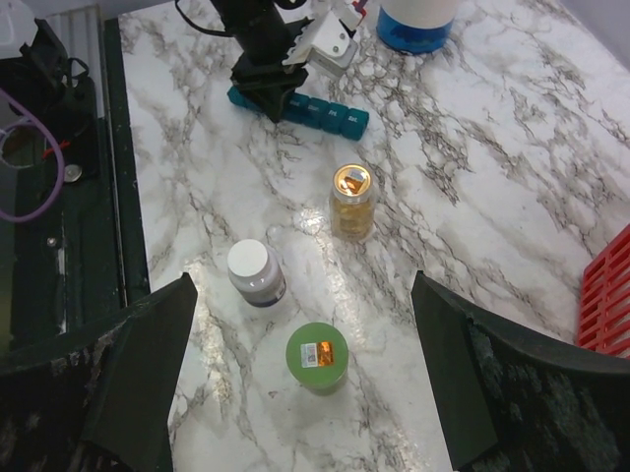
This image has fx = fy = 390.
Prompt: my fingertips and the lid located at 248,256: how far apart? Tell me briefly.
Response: I'd put it at 22.0 centimeters.

